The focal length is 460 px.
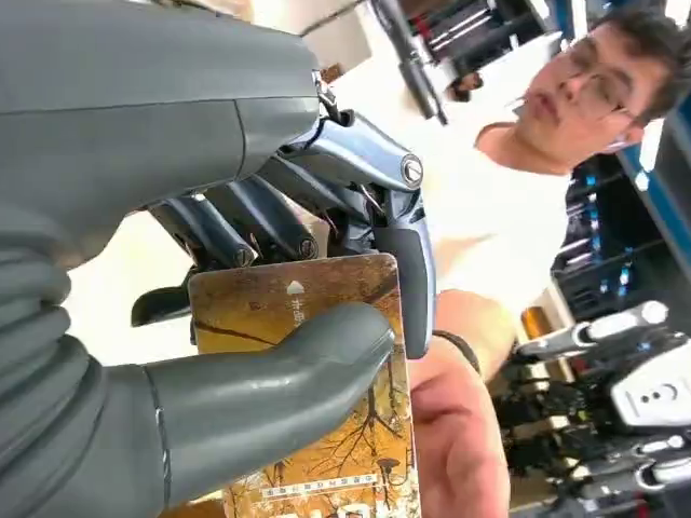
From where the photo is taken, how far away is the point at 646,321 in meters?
1.581

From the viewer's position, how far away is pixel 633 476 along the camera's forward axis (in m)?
1.548

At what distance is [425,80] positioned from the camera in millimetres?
532

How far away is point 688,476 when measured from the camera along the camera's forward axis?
1.461m

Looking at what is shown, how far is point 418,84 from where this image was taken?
20.78 inches
